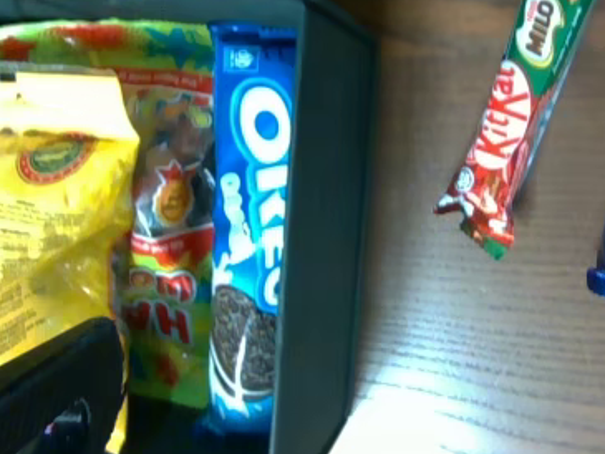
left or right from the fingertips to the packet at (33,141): left
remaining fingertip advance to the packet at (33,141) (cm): 12.5
